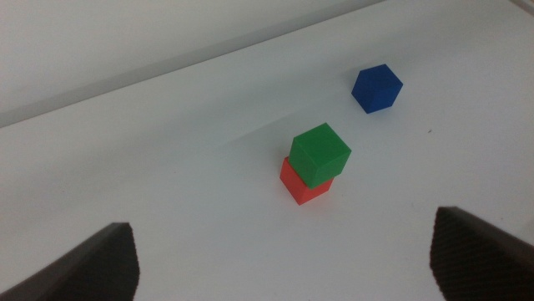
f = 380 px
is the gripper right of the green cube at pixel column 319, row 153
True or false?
False
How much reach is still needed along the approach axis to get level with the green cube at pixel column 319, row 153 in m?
Close to 0.30 m.
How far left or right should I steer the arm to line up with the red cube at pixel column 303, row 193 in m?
I'd say 0.04 m right.
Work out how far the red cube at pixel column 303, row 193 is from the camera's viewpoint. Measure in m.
Looks like 0.47 m.
